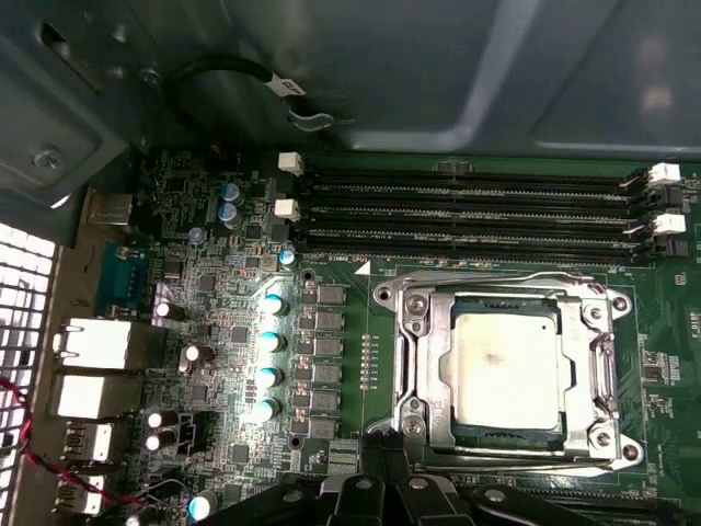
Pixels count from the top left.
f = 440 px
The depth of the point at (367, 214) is 0.185 metres.
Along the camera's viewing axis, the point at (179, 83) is 0.145 metres out.
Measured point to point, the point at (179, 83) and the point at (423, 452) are 0.157 metres apart.
